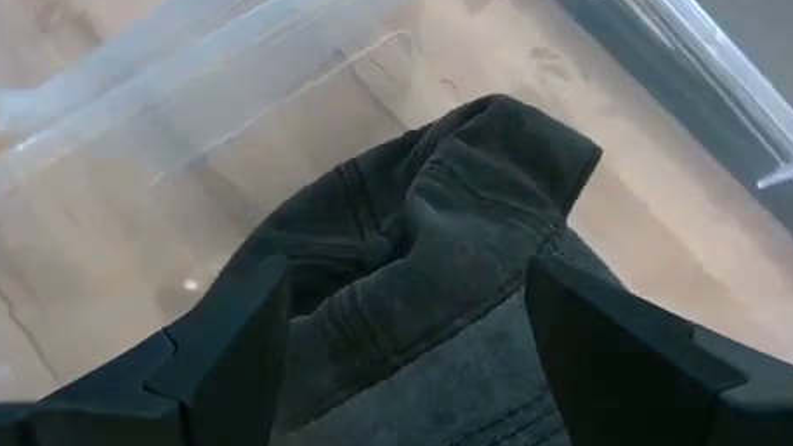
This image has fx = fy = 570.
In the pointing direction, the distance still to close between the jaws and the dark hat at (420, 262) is 8 centimeters.
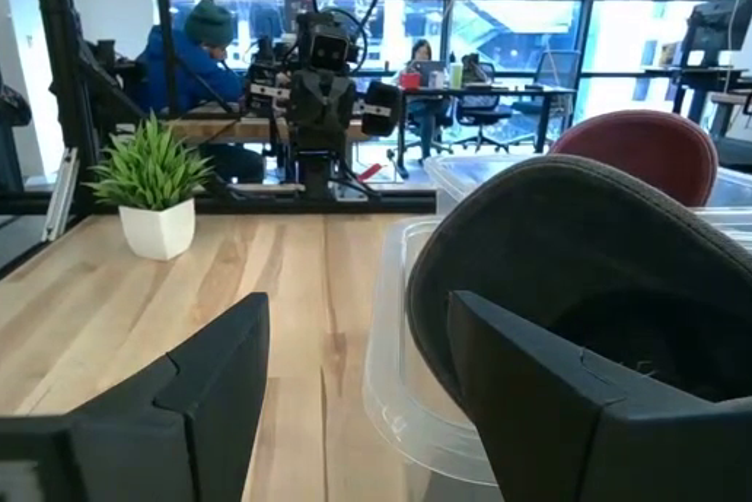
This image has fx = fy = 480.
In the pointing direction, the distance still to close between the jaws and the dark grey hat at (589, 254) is 7 centimeters.
